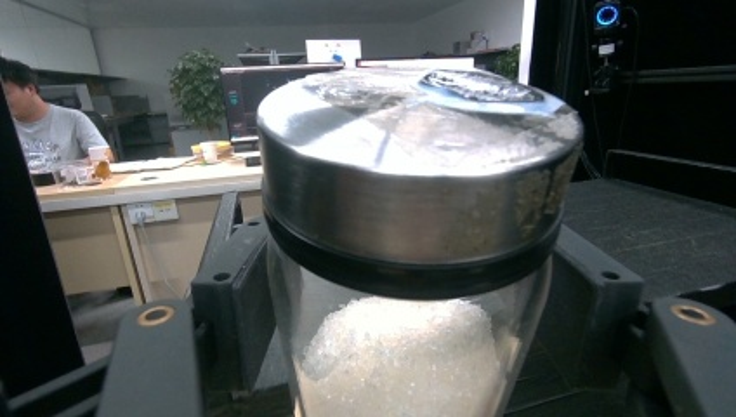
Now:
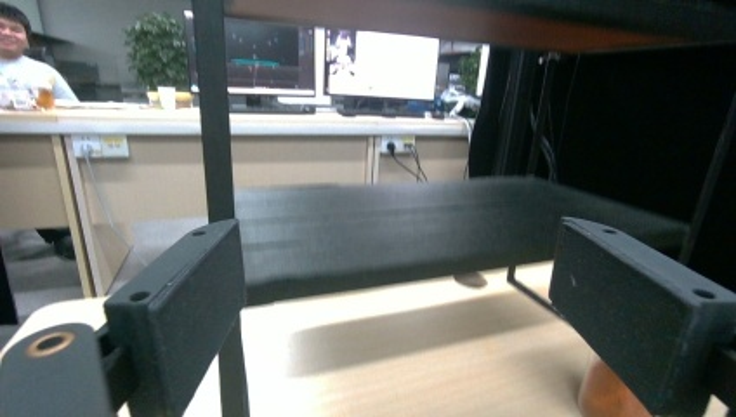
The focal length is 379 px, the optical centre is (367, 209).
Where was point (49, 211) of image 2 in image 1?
[112, 273]
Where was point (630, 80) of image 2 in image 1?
[694, 114]
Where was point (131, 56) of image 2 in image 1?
[175, 93]
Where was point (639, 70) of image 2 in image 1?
[704, 103]
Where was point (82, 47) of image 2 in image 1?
[134, 82]
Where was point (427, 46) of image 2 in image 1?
[462, 68]
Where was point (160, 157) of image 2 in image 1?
[206, 215]
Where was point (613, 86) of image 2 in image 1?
[673, 119]
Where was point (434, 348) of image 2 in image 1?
out of view
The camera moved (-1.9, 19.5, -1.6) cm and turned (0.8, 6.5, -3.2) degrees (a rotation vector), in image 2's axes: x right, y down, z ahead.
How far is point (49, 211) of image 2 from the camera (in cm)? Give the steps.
Match in image 1: (112, 273)
Lens distortion: small
With the camera's turn undone = (112, 273) rotated by (-0.8, -6.5, 3.2) degrees = (40, 268)
Disparity in y = 268 − 211 = 57 px
Pixels from centre = 268 − 209 = 59 px
Depth = (focal length × move down − pixels from centre × move ahead) ÷ disparity = (379 × 19.5 − 59 × (-1.6)) ÷ 57 = (7390.5 − (-94.4)) ÷ 57 = 7484.9 ÷ 57 = 131.3 cm
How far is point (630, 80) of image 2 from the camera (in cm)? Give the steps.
Match in image 1: (694, 114)
Lens distortion: small
With the camera's turn undone = (694, 114) rotated by (-0.8, -6.5, 3.2) degrees = (629, 143)
Disparity in y = 143 − 80 = 63 px
Pixels from centre = 143 − 209 = -66 px
Depth = (focal length × move down − pixels from centre × move ahead) ÷ disparity = (379 × 19.5 − (-66) × (-1.6)) ÷ 63 = (7390.5 − 105.6) ÷ 63 = 7284.9 ÷ 63 = 115.6 cm
